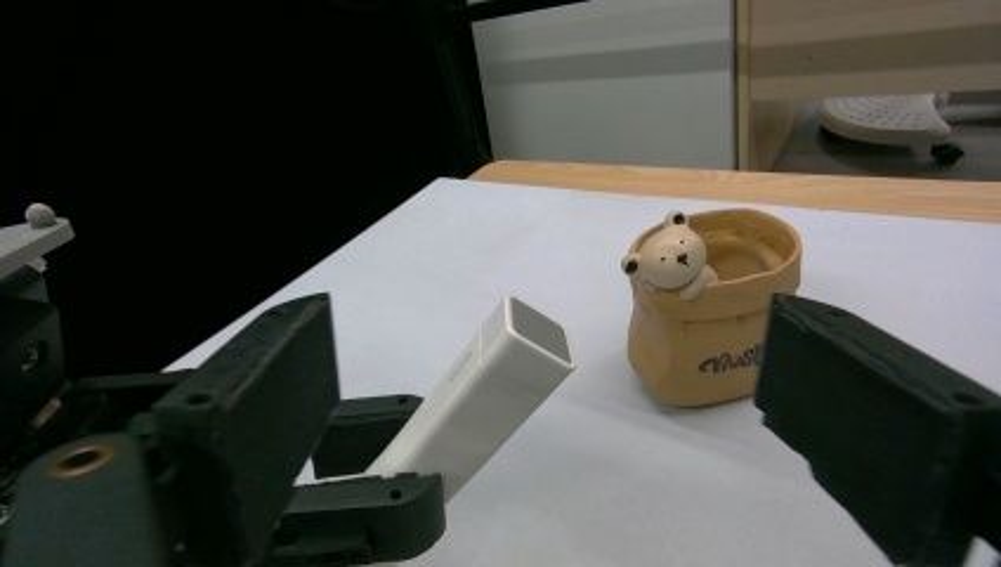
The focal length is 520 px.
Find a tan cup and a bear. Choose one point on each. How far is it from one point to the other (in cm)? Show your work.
Tan cup: at (697, 336), depth ≈ 23.5 cm
Bear: at (669, 261), depth ≈ 21.2 cm
Difference in the image plane ≈ 4.0 cm
Depth difference = 23.5 - 21.2 = 2.3 cm
Distance = √(difference in the image plane² + depth difference²) = √(4.0² + 2.3²) = 4.6 cm
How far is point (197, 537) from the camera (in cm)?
6.1
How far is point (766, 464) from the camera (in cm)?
23.0
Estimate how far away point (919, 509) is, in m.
0.06
